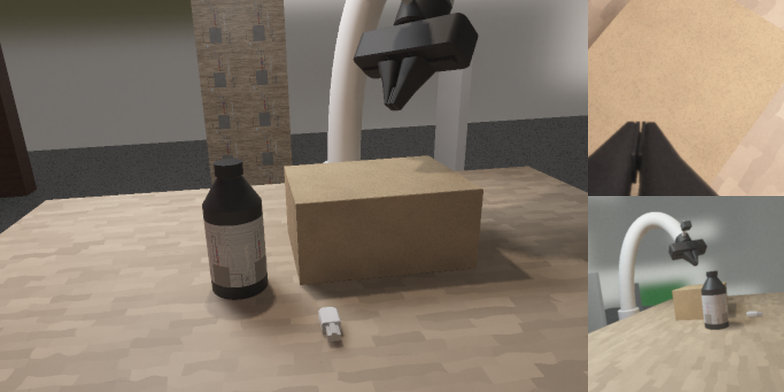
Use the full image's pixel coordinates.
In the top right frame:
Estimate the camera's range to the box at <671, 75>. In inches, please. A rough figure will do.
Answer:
Roughly 8 in
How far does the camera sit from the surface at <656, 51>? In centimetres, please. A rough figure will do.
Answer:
Roughly 21 cm
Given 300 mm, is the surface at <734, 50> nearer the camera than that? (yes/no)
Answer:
Yes
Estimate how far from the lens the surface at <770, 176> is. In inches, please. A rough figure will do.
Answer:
Roughly 12 in
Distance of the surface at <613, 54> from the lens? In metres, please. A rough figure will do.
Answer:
Roughly 0.21 m
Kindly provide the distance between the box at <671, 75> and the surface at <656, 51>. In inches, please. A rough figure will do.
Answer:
Roughly 1 in
